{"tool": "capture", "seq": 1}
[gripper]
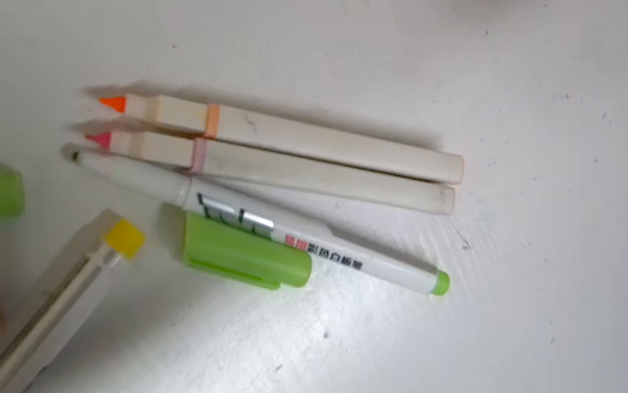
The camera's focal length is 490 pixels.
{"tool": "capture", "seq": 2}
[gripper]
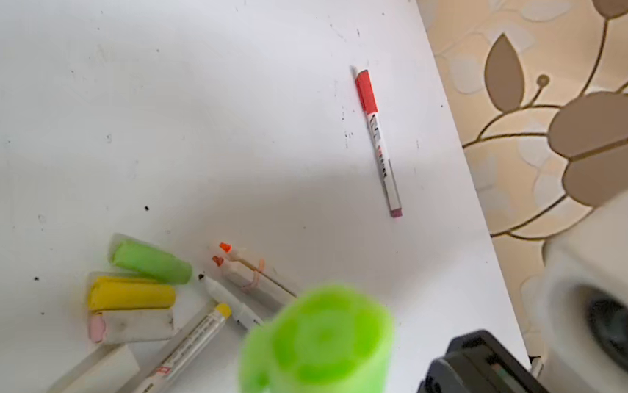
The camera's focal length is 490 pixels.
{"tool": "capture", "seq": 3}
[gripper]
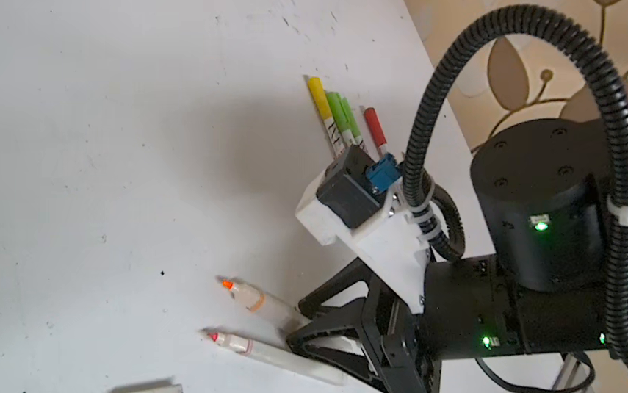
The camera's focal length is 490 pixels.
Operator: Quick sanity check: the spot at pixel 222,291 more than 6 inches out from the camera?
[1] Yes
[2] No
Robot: 1
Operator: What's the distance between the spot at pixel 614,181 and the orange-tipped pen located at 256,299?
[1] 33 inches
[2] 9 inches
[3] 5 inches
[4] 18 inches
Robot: 2
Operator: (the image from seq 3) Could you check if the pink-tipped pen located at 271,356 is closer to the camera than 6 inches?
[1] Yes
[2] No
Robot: 2
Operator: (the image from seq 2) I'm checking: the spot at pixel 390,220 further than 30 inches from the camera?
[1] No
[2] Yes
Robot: 1
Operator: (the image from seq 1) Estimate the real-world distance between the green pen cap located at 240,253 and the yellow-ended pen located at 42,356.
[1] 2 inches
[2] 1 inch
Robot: 1
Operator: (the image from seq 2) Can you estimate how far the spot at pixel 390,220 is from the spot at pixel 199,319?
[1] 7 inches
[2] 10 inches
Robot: 2
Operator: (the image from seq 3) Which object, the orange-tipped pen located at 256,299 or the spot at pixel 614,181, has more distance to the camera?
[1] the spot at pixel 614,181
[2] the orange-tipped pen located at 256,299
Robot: 2
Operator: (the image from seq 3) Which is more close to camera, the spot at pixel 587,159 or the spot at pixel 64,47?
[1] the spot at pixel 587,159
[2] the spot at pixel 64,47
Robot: 1
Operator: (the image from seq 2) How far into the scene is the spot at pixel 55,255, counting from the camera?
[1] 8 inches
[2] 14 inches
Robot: 1
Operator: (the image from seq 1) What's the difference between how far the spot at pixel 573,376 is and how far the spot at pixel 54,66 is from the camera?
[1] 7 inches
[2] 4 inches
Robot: 2
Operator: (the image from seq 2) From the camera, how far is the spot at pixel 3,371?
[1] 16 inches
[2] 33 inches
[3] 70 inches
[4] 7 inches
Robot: 4
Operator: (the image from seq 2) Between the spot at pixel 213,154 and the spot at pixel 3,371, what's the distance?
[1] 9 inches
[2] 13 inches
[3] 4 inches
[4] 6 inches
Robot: 4
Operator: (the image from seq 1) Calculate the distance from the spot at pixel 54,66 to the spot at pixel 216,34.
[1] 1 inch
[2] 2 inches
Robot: 2
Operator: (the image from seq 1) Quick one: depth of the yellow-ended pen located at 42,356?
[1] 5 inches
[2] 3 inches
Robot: 1
